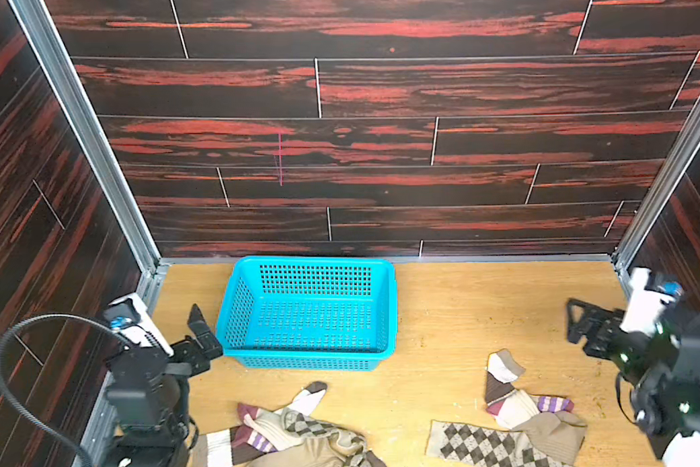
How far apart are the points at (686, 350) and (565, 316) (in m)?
0.217
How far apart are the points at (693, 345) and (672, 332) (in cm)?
2.6
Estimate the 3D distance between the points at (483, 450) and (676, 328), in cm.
42.8
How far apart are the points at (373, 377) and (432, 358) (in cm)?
13.2
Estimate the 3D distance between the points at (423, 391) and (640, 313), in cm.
44.2
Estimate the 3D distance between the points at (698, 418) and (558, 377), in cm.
46.6
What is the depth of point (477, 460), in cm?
89.3
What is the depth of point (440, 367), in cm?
103.8
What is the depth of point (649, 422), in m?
0.571
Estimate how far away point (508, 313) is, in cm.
112.0
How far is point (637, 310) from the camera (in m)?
0.684
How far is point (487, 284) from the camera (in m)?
1.175
